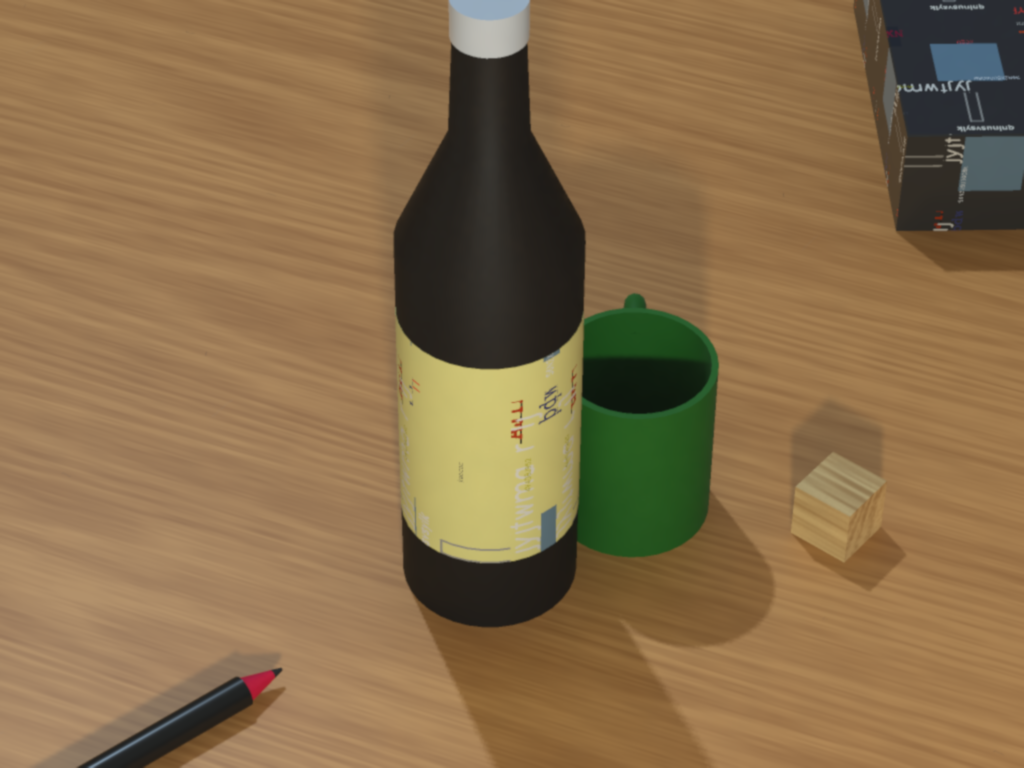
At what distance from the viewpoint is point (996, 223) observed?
1.427m

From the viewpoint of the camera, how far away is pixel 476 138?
108.3cm

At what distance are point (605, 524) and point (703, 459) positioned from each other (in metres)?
0.051

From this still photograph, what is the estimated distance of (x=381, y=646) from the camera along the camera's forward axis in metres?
1.226

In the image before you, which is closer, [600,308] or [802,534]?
[802,534]

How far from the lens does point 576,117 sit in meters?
1.496

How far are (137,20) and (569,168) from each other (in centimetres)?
26.4

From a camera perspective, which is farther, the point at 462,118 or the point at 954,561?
the point at 954,561

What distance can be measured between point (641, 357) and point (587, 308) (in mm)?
116

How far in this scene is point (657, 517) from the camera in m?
1.250

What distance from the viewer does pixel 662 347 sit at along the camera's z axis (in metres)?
1.268

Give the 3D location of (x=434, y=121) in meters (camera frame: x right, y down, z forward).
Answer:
(-0.040, -0.136, 1.493)

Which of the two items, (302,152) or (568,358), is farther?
(302,152)

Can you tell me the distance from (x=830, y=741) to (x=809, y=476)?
0.425 ft

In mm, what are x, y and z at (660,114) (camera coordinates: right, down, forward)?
(77, -140, 1498)

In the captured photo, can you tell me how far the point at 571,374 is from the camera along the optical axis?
1160 millimetres

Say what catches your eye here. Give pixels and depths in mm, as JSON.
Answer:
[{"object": "cube", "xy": [838, 506], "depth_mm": 1248}]

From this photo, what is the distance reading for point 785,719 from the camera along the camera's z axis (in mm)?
1197
